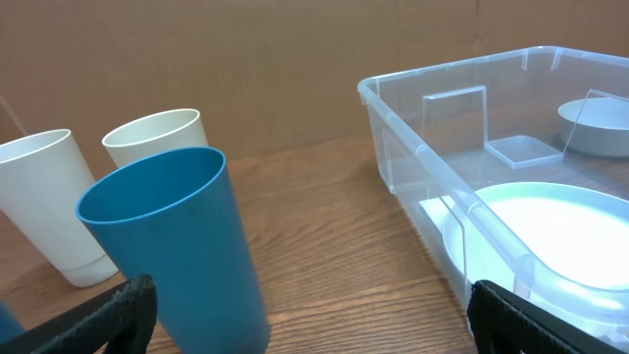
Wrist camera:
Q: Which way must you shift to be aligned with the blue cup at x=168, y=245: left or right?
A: Left
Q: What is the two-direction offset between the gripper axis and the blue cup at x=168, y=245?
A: 0.080 meters left, 0.036 meters down
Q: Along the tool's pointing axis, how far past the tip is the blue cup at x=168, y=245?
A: 0.068 meters
